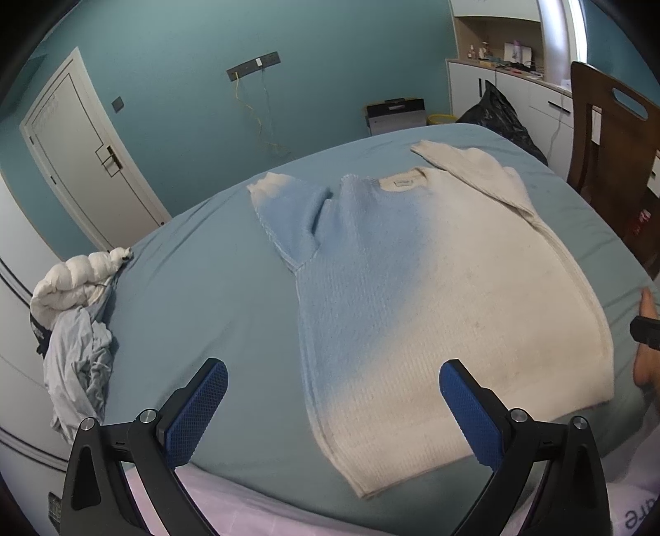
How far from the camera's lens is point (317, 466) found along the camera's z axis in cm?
31.4

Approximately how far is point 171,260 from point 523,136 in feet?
5.700

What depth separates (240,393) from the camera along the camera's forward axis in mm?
414

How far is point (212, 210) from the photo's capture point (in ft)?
2.825

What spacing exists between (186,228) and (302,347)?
72.8cm

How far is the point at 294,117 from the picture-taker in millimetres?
1573

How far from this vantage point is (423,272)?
18.44 inches

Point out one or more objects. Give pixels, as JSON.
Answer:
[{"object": "white puffy jacket", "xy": [74, 285]}]

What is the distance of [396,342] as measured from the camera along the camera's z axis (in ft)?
1.313

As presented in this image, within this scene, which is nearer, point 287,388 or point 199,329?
point 287,388

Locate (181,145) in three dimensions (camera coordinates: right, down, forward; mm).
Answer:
(-1162, -1063, 1489)

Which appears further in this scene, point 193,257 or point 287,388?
point 193,257

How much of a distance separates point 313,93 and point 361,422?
6.397 feet

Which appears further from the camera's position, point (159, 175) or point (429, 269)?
point (159, 175)

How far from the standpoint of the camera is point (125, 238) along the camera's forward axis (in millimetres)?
1772

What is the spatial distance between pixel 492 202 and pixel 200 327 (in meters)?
0.790

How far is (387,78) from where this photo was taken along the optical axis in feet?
4.645

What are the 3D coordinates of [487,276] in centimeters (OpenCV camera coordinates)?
(29.9, -1.4, 43.0)
